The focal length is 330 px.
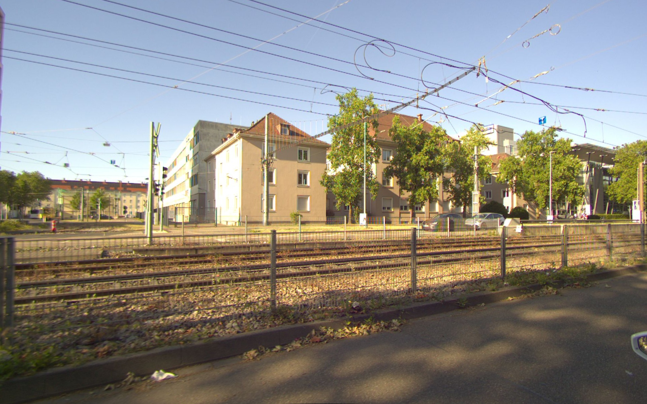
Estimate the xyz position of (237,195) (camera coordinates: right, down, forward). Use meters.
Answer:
(-10.06, -0.98, 37.84)

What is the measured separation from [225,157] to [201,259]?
118 feet

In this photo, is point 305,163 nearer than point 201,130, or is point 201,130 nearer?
point 305,163

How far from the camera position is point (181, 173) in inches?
3090

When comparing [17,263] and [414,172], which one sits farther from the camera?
[414,172]

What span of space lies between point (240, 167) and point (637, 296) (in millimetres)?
35486

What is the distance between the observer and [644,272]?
805 cm

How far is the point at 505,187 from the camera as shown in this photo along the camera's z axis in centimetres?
6704

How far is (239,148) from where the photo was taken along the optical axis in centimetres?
3769

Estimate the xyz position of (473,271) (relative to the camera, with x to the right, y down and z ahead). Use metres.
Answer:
(3.24, 1.42, 7.32)

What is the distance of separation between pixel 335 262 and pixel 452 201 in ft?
149

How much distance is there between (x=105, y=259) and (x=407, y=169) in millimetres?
37601

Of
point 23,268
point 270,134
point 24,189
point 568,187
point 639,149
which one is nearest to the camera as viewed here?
point 23,268

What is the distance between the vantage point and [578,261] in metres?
8.54

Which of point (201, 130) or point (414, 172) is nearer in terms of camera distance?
point (414, 172)

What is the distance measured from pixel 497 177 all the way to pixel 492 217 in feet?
154

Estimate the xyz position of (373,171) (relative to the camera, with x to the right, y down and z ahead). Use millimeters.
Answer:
(7112, -4689, 49252)

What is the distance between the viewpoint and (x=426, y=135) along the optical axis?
150 feet

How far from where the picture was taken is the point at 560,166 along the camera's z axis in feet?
181

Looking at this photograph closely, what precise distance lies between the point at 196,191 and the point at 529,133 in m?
60.0

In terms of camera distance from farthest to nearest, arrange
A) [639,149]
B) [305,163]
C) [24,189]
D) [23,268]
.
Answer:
1. [639,149]
2. [24,189]
3. [305,163]
4. [23,268]

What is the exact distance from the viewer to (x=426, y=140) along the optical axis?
1729 inches

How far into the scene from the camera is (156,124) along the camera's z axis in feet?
39.9
